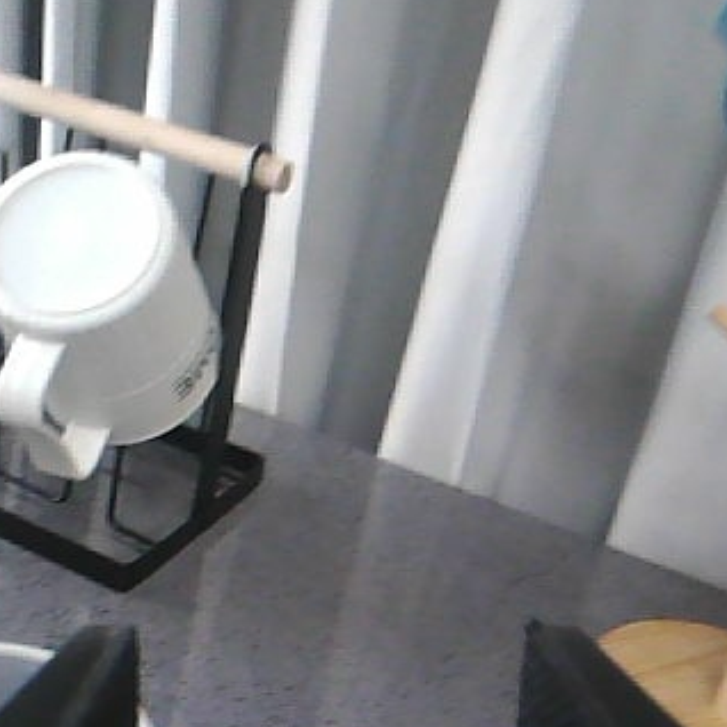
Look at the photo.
Prompt: What is the distance between the camera and the cup near (88, 277) (m)?
Response: 0.409 m

Prompt: I'm curious how wide the cup near (88, 277) is. [m]
Response: 0.073 m

Prompt: Longest visible extent of the cup near (88, 277) (m)?
Response: 0.116 m

